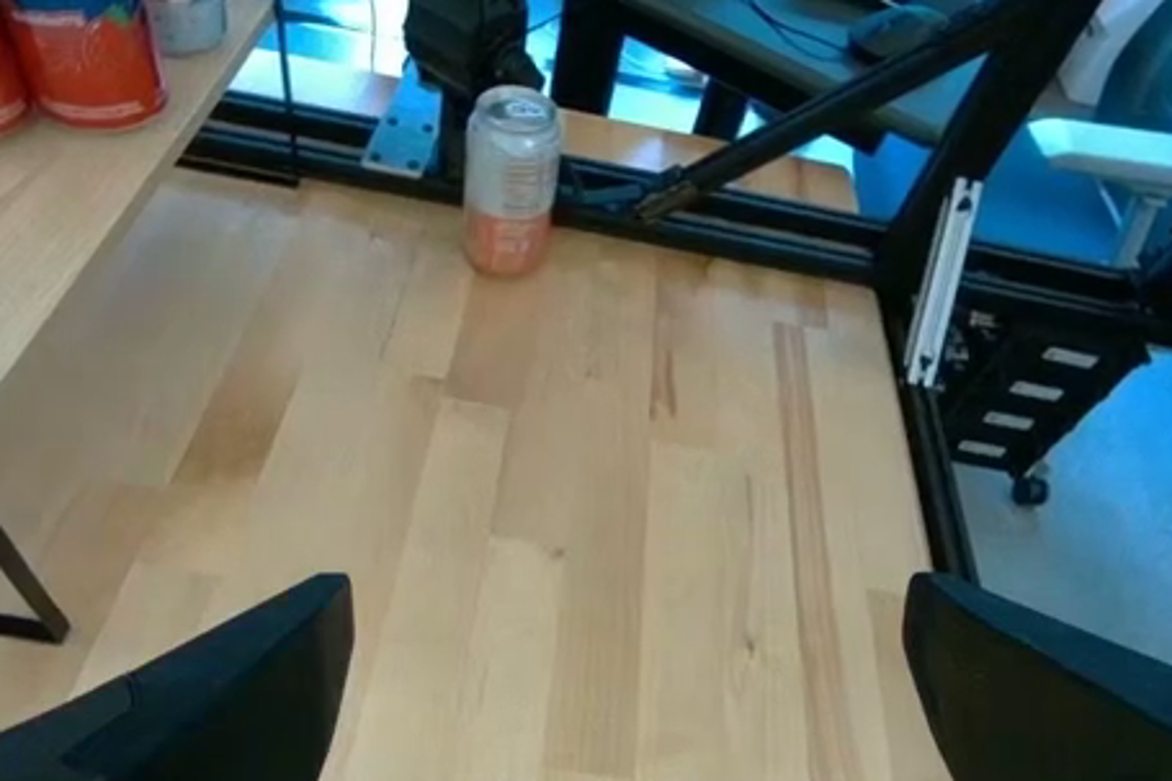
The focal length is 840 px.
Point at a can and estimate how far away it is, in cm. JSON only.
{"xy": [81, 32], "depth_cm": 39.6}
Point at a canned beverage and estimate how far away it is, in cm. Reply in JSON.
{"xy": [511, 186], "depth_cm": 57.2}
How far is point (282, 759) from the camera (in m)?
0.086
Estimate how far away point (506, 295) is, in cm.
62.1
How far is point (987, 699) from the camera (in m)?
0.087
